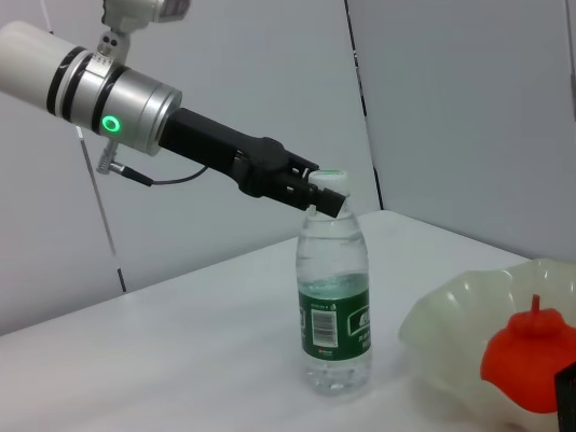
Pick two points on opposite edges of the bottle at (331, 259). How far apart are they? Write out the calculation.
Real size ~ 18.8 cm
Edge pixels: (329, 170), (336, 393)
Apparent size = sqrt((336 - 329)**2 + (393 - 170)**2) = 223 px
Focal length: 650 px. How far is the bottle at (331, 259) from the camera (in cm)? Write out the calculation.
Depth = focal length * real size / apparent size = 650 * 18.8 / 223 = 54.8 cm
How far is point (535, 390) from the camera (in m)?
0.447
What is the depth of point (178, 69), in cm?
88.5
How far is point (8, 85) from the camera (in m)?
0.463
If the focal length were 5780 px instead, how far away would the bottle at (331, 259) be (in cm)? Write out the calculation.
Depth = focal length * real size / apparent size = 5780 * 18.8 / 223 = 487.3 cm
